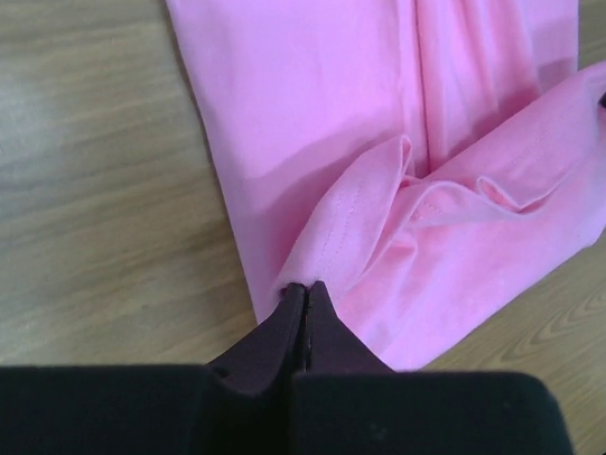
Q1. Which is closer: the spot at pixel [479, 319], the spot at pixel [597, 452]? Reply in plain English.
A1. That's the spot at pixel [479, 319].

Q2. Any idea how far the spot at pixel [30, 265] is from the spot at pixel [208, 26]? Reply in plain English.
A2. Somewhere around 113mm.

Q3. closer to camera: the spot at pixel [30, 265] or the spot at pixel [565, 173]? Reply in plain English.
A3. The spot at pixel [30, 265] is in front.

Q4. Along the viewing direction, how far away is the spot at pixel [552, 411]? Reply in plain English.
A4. About 31mm from the camera.

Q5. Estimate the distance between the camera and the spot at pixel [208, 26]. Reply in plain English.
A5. Maybe 167mm.

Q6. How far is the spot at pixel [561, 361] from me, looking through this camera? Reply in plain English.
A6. I'd say 337mm.

